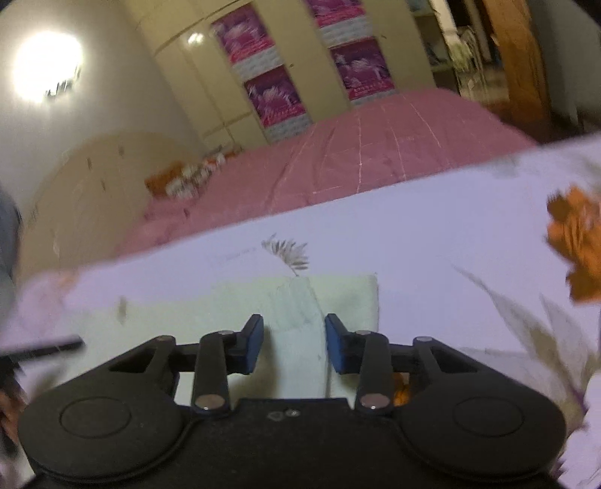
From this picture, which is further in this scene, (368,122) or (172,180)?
(172,180)

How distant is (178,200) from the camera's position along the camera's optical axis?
150.3 cm

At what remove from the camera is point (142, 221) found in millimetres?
1459

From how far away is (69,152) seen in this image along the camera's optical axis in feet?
3.594

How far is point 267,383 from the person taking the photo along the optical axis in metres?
0.131

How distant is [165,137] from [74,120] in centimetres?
75.8

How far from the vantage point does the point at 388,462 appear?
0.135 ft

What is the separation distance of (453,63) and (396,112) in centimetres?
151.9

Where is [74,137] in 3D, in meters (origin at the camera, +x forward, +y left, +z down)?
(1.119, 1.269, -0.688)

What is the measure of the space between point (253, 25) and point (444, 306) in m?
2.313

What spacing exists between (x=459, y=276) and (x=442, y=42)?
2747 mm

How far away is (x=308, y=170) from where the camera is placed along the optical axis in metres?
1.021

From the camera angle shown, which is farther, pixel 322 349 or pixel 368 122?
pixel 368 122

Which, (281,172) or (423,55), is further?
(423,55)

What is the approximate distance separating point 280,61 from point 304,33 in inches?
11.93

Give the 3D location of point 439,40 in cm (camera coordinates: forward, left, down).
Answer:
(167.5, -127.1, -192.5)

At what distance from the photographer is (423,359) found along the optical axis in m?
0.075

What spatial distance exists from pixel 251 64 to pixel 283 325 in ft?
7.471

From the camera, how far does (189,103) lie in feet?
6.642

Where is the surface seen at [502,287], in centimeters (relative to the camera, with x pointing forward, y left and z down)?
(12.8, -11.8, 1.7)

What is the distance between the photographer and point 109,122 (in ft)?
4.439

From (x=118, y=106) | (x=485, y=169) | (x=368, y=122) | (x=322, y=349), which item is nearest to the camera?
(x=322, y=349)

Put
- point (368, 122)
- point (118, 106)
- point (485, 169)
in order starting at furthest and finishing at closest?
point (118, 106) > point (368, 122) > point (485, 169)
